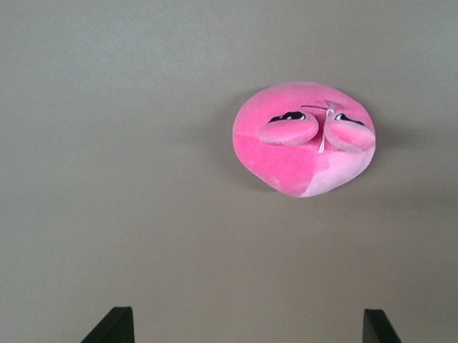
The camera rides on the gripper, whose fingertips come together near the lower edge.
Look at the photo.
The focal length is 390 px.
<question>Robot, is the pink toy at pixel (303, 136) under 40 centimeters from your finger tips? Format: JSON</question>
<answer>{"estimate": true}</answer>
